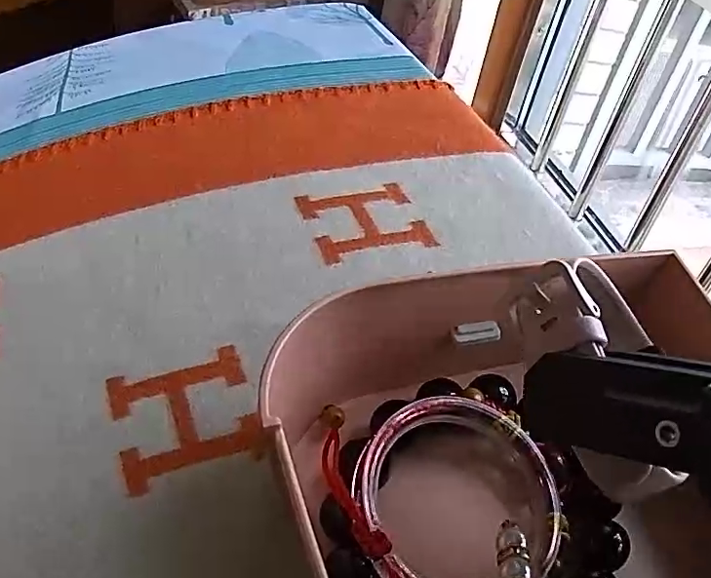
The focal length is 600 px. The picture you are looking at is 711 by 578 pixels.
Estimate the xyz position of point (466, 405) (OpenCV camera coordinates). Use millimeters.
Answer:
(29, 31, 155)

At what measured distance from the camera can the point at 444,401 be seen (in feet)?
0.505

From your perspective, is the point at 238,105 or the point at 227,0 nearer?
the point at 238,105

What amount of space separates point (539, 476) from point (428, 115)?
21.8 cm

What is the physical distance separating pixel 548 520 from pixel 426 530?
33 mm

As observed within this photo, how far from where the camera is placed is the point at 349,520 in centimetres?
13.5

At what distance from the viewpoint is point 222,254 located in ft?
0.749

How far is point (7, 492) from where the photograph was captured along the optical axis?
15.8 cm

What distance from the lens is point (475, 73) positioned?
72.5 cm

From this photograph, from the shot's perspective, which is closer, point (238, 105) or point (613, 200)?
point (238, 105)

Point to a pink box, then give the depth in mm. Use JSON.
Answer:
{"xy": [295, 336], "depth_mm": 139}

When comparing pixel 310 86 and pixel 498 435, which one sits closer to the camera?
pixel 498 435

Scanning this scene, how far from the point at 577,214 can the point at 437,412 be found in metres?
0.728

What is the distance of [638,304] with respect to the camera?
0.588 feet

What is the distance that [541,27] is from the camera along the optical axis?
2.708 ft

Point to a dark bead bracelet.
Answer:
(607, 541)

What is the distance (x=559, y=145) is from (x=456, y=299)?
78.9 centimetres

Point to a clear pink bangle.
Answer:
[373,473]

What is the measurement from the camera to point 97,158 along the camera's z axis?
0.908 ft

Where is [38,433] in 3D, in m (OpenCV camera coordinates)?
(-0.105, 0.038, 0.173)
